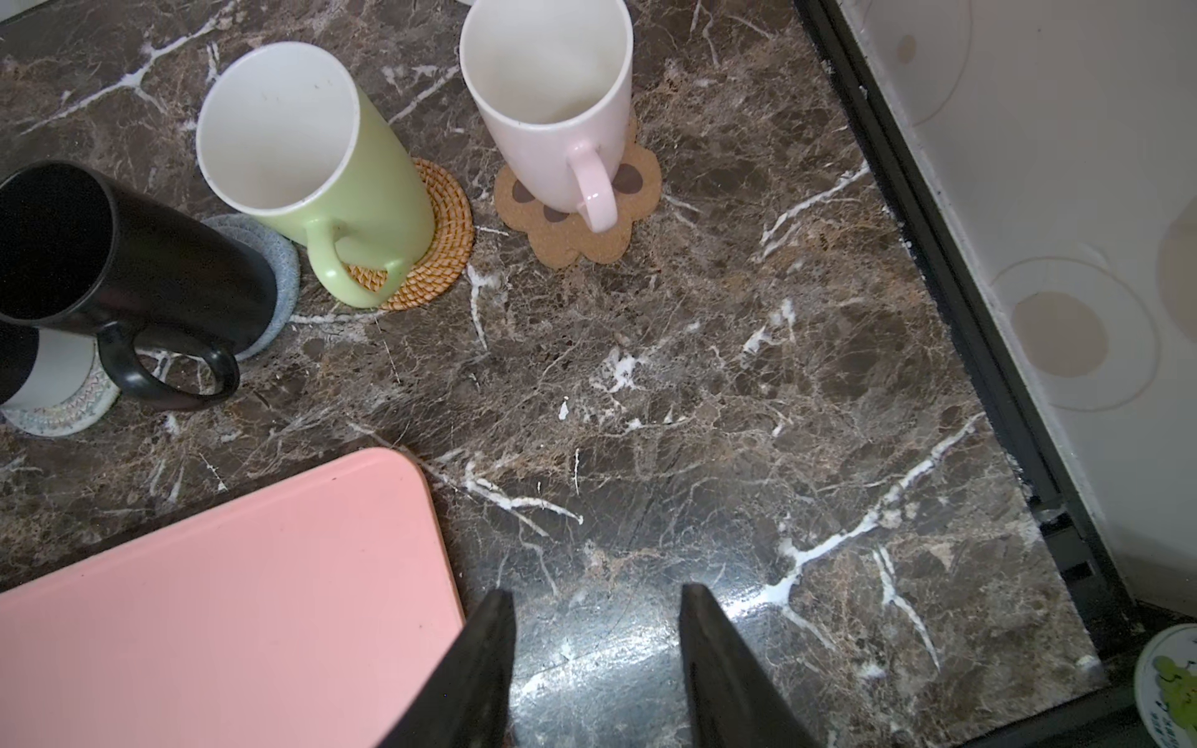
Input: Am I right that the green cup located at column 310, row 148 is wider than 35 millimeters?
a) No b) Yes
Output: b
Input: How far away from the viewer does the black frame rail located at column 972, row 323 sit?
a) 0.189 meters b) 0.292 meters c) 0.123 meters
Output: b
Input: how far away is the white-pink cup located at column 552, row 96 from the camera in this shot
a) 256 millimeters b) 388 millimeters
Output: a
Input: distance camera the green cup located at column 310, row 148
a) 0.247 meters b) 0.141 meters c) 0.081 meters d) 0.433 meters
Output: a
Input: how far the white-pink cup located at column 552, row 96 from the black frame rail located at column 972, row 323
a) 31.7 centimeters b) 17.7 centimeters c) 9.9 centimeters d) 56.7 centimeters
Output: a
